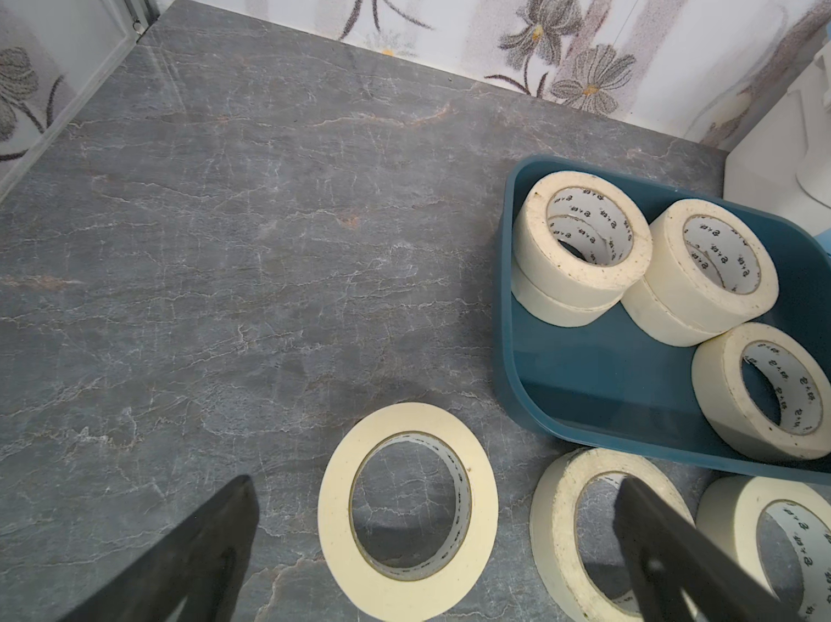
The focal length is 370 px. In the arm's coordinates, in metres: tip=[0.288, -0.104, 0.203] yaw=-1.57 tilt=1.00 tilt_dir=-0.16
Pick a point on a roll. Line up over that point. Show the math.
Roll: pixel (395, 593)
Spot straight below the gripper: (369, 505)
Offset right in the picture ≈ 0.014 m
Offset up in the picture ≈ -0.042 m
Picture right, in the arm's axes = (cos(yaw), sin(yaw)) = (cos(-1.57), sin(-1.57)) = (0.001, -1.000)
Picture up, in the arm's axes = (-sin(yaw), cos(yaw)) = (1.000, 0.001)
Move = offset right · picture right + offset up · picture up = 0.014 · (0.001, -1.000) + (-0.042) · (1.000, 0.001) = (-0.042, -0.014) m
New position = tip + move = (0.288, -0.104) + (-0.042, -0.014) = (0.246, -0.118) m
Length of the move = √((-0.042)² + (-0.014)²) = 0.044 m
Lined up already (within 0.02 m)? 0.044 ≥ 0.02, so no
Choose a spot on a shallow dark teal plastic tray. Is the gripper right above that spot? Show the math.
Shallow dark teal plastic tray: pixel (592, 385)
Spot straight below the gripper: (369, 505)
Offset right in the picture ≈ 0.193 m
Offset up in the picture ≈ 0.088 m
Picture right, in the arm's axes = (cos(yaw), sin(yaw)) = (cos(-1.57), sin(-1.57)) = (0.001, -1.000)
Picture up, in the arm's axes = (-sin(yaw), cos(yaw)) = (1.000, 0.001)
Move = offset right · picture right + offset up · picture up = 0.193 · (0.001, -1.000) + 0.088 · (1.000, 0.001) = (0.088, -0.193) m
New position = tip + move = (0.288, -0.104) + (0.088, -0.193) = (0.376, -0.297) m
Length of the move = √(0.088² + (-0.193)²) = 0.212 m
Lined up (within 0.02 m)? 0.212 ≥ 0.02, so no
